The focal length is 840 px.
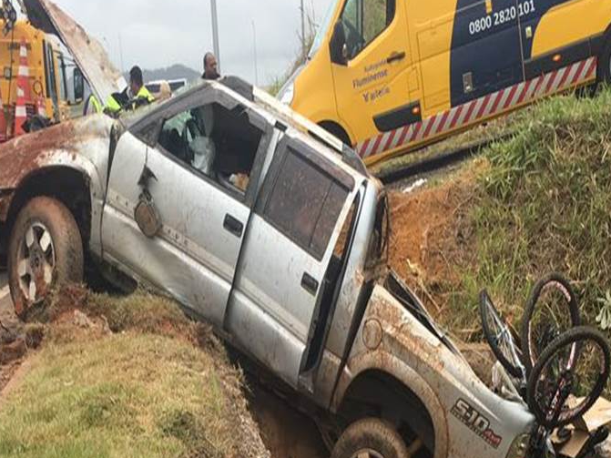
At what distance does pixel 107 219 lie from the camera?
6.03 meters

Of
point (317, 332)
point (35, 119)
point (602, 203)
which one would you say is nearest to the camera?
point (317, 332)

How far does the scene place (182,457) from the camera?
3673mm

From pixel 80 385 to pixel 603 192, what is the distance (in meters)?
4.56

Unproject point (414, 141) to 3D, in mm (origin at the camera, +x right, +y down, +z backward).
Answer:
(1230, -984, -9581)

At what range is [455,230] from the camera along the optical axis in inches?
303

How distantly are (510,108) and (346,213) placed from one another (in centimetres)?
484

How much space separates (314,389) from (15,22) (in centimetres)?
833

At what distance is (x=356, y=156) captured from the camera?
5846mm

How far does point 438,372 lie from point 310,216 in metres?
1.27

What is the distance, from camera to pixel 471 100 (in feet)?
31.0

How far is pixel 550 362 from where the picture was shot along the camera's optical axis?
17.6 feet

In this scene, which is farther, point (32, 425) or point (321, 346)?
point (321, 346)

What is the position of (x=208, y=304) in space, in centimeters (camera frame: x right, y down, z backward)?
(-67, 52, -571)

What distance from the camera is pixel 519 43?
9334mm

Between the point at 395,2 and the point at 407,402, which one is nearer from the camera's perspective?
the point at 407,402

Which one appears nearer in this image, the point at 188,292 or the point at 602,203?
the point at 188,292

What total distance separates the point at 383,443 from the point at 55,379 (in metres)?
2.05

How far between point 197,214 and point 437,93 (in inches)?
179

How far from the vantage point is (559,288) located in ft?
21.0

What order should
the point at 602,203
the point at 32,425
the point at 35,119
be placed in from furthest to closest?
the point at 35,119 → the point at 602,203 → the point at 32,425

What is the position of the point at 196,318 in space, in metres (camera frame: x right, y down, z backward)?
(-0.76, 0.62, -5.78)

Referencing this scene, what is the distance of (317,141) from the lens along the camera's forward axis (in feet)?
18.7
